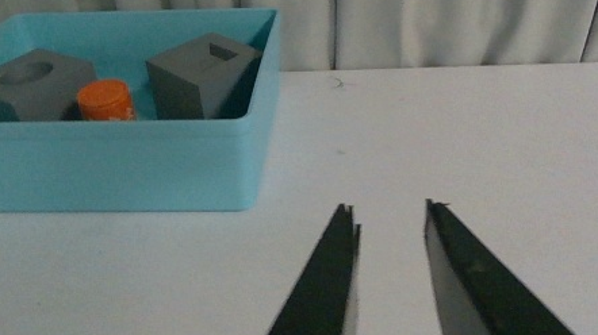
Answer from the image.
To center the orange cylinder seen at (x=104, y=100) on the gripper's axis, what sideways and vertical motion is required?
0.210 meters to the left, 0.182 meters down
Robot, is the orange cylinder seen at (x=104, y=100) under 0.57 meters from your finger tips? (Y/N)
Y
